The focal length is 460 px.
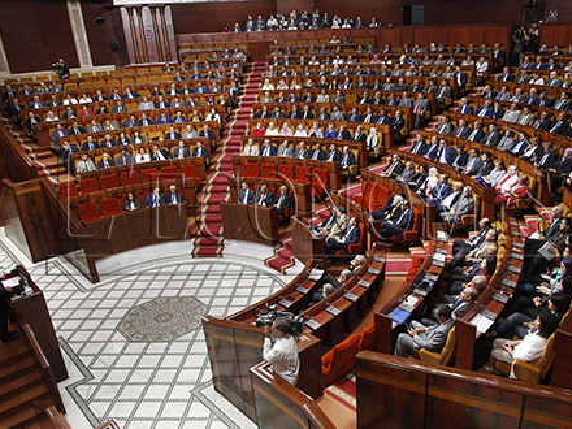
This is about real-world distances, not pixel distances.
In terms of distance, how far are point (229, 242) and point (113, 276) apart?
172cm

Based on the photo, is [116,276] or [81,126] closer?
[116,276]

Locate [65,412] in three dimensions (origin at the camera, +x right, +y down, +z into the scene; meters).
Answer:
(-1.98, 1.80, 4.45)

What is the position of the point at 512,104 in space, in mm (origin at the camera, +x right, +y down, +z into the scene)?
(3731, -1809, 7309)

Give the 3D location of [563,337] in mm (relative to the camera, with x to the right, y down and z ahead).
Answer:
(1551, 687, 2456)

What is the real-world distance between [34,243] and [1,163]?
2.32 metres

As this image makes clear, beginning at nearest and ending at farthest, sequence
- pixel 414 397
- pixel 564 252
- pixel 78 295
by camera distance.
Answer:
pixel 414 397 < pixel 564 252 < pixel 78 295

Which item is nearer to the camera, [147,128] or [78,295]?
[78,295]

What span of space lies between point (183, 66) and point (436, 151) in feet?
30.4

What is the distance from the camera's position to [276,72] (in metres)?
12.0

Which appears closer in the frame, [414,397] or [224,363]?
[414,397]

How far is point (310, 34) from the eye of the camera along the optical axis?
14.7m

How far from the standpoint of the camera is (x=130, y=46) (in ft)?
50.8

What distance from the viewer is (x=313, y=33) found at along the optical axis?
576 inches

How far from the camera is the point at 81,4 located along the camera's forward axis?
1464cm

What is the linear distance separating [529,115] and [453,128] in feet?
4.13

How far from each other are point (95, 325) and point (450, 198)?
459cm

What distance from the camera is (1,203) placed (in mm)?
8916

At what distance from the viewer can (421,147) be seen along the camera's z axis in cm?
743

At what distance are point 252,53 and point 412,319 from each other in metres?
13.0

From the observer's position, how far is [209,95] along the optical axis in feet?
37.2

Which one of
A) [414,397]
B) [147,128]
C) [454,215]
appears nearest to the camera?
[414,397]

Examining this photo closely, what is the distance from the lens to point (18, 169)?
8.92 metres
